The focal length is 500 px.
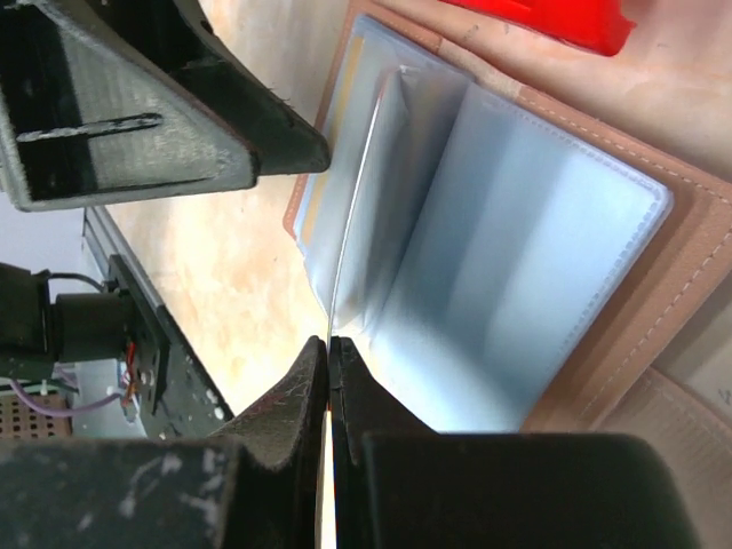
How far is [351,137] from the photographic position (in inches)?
7.16

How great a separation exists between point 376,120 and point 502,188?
5.4 cm

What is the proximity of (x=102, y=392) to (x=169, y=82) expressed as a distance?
560 mm

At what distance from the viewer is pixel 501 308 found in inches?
5.12

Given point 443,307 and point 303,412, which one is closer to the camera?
point 303,412

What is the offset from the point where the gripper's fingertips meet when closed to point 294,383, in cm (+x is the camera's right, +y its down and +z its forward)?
(-0.5, 0.1, -4.6)

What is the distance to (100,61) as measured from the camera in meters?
0.15

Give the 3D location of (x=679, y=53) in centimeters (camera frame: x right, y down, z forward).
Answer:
(6.8, -4.8, 10.9)

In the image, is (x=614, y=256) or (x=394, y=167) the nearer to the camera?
(x=614, y=256)

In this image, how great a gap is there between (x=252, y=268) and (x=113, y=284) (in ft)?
0.96

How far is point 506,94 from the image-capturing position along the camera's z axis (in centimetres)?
13.2

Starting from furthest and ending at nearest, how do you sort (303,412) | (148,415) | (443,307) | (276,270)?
(148,415) > (276,270) > (443,307) > (303,412)

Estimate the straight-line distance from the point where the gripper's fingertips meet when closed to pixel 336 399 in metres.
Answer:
0.05

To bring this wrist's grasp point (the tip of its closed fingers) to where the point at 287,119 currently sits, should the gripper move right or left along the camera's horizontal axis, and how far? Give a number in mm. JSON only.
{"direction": "left", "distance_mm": 21}

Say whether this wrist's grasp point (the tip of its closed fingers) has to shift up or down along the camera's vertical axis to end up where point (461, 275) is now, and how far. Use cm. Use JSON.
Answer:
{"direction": "up", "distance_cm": 2.1}

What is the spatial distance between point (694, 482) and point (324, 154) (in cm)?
15.3

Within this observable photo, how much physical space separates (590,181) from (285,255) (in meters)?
0.16

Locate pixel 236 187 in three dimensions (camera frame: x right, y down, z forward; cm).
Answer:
(-4.0, -2.7, 15.0)

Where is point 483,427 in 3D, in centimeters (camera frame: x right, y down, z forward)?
(3.2, 4.1, 13.4)

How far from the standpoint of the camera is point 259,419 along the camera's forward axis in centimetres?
8.4

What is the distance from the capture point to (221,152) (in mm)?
147

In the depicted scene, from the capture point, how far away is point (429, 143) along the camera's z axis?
149mm

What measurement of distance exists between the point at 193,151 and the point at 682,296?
0.13 metres

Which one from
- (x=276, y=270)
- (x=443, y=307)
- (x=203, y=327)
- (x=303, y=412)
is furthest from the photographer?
(x=203, y=327)

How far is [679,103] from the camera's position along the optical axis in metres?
0.11

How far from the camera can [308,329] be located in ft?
0.75

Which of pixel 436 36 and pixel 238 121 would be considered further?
pixel 238 121
